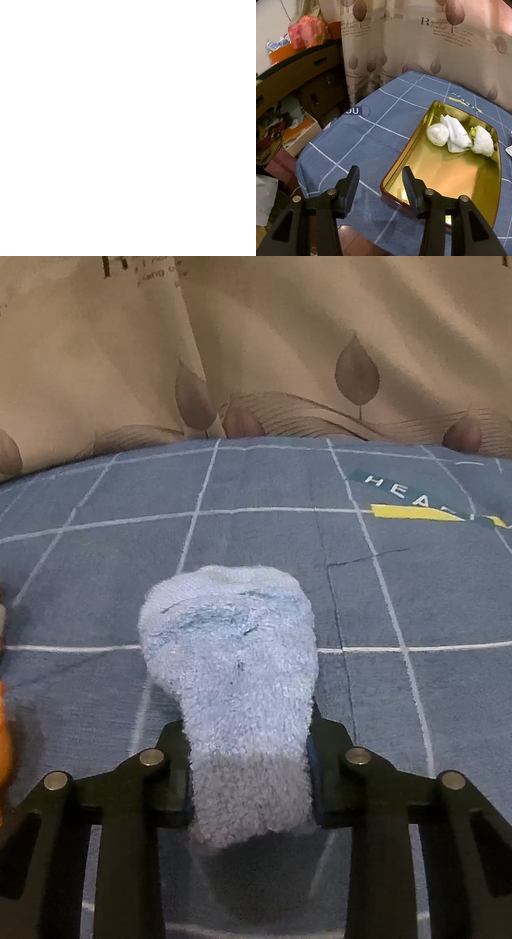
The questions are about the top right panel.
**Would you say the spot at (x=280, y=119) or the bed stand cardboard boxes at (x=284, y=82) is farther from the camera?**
The spot at (x=280, y=119).

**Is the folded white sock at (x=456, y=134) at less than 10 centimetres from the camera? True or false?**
False.

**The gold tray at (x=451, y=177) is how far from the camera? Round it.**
17 centimetres.

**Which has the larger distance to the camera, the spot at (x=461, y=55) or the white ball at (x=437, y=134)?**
The spot at (x=461, y=55).

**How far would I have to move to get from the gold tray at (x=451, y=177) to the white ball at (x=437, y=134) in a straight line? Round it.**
8 centimetres.

